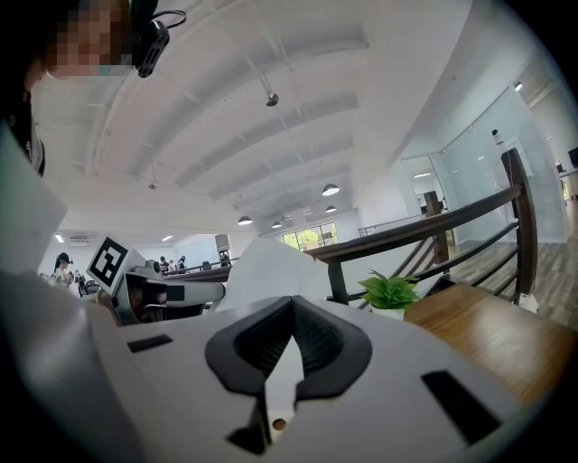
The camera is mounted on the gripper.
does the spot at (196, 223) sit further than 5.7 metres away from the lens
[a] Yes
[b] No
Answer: b
